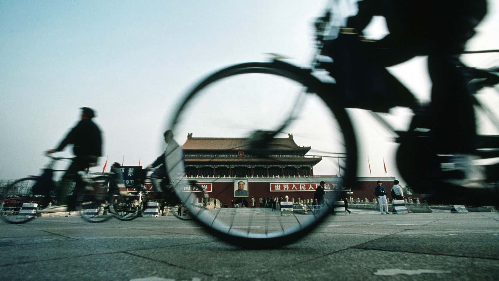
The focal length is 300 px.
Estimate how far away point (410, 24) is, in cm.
172.3
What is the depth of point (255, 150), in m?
1.897
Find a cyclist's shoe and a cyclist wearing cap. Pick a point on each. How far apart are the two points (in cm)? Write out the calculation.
Cyclist's shoe: pixel (464, 172), depth ≈ 169.2 cm
Cyclist wearing cap: pixel (82, 152), depth ≈ 403.0 cm
Difference in the image plane ≈ 346.0 cm
Depth difference = 403.0 − 169.2 = 233.8 cm
Straight-line distance = √(difference in the image plane² + depth difference²) = √(346.0² + 233.8²) = 417.6 cm
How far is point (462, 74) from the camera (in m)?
1.730
